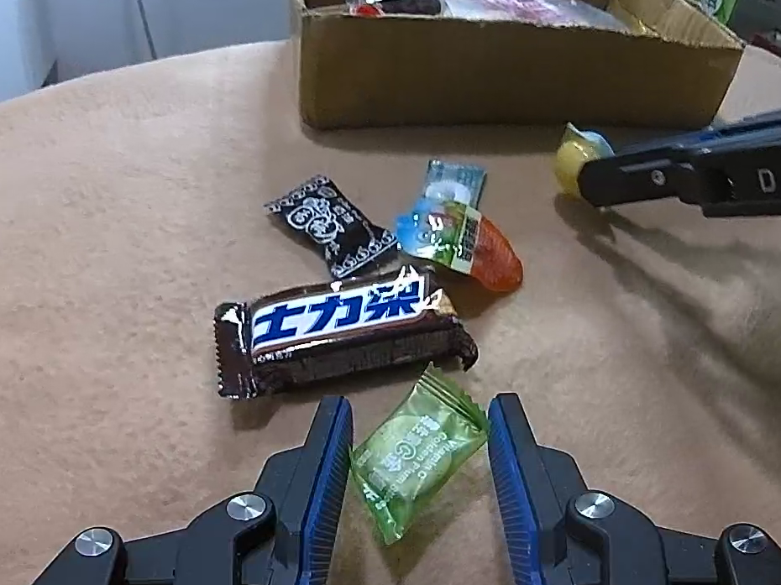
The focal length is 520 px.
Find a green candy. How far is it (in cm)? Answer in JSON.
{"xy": [414, 457], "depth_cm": 11.6}
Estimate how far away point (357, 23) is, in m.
0.20
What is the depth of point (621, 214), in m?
0.22
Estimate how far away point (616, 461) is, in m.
0.14
